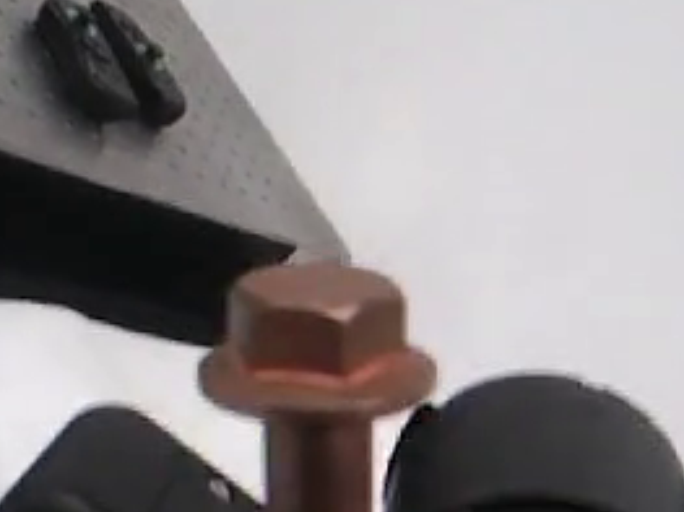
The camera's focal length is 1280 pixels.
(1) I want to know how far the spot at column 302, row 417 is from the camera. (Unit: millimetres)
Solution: 96 millimeters.
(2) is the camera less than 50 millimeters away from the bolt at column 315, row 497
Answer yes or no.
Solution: No.
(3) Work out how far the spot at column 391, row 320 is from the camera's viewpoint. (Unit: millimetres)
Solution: 102 millimeters.
